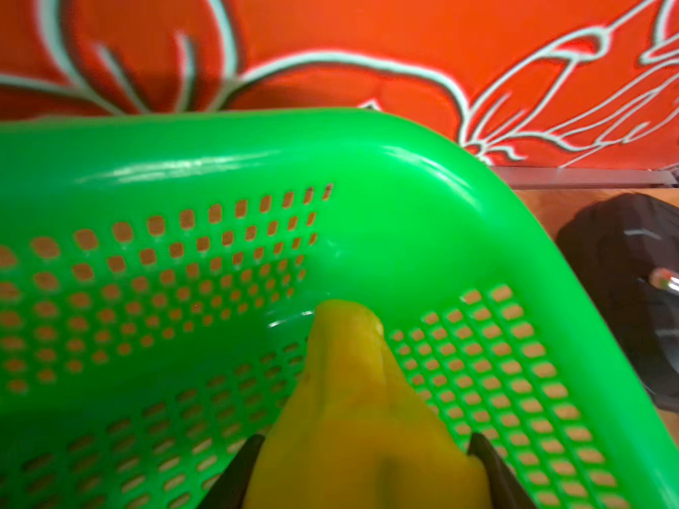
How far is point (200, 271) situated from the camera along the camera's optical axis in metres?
0.116

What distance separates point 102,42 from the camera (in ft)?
0.489

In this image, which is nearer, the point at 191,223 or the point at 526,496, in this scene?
the point at 526,496

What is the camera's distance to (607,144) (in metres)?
0.349

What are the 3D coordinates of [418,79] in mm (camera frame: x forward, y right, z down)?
(208, 50, -101)

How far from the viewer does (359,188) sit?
0.117 meters

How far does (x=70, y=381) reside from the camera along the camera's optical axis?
126 mm

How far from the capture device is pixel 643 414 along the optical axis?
4.00 inches

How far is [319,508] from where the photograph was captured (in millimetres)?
62

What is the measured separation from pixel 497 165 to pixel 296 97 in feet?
0.722

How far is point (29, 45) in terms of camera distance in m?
0.143

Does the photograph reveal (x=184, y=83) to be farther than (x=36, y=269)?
Yes

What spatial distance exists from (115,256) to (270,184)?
0.044 m

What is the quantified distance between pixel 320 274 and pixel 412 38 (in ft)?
0.426

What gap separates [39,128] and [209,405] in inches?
4.32

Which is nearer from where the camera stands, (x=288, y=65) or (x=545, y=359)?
(x=545, y=359)

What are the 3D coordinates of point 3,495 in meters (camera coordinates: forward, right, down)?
(0.118, -0.108, 0.073)
